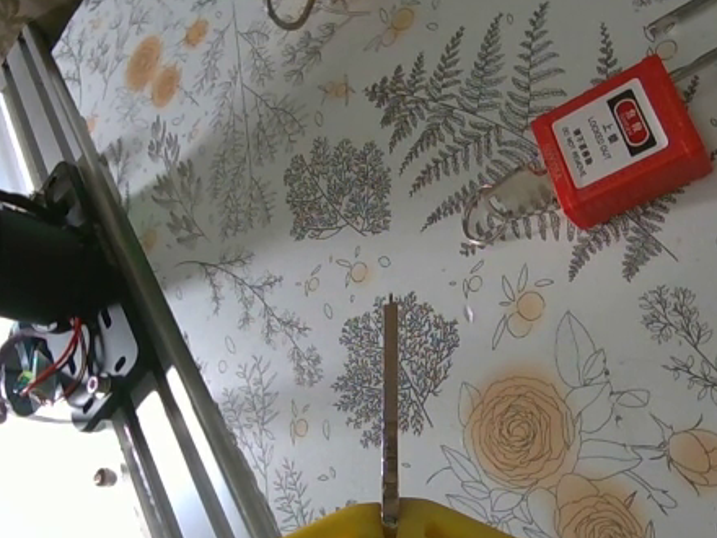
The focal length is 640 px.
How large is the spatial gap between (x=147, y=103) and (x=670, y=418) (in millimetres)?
367

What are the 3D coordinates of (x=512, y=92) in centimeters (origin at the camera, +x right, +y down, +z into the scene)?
(6.1, -7.0, 25.2)

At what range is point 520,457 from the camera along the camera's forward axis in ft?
0.698

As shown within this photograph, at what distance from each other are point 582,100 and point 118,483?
300mm

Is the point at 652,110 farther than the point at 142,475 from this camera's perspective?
No

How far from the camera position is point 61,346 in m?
0.395

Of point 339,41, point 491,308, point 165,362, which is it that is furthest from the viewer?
point 165,362

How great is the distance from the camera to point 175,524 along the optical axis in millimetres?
310

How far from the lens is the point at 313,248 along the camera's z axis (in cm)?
29.8

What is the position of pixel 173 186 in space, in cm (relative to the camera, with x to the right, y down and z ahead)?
(-10.9, -4.9, 38.3)

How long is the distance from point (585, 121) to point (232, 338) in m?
0.194

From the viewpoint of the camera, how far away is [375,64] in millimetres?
304

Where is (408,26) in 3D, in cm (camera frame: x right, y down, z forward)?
(2.3, -11.2, 29.7)

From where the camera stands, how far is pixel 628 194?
0.202 m

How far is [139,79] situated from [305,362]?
265mm

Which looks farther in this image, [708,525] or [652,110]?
[652,110]

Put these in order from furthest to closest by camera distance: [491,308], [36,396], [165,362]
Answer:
[36,396]
[165,362]
[491,308]

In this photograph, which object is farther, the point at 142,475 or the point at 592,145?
the point at 142,475

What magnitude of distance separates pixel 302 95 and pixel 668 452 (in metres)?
0.238

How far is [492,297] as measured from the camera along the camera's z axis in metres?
0.235

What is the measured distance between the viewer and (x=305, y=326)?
289mm

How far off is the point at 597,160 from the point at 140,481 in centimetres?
27.5

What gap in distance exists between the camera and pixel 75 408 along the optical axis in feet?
1.222
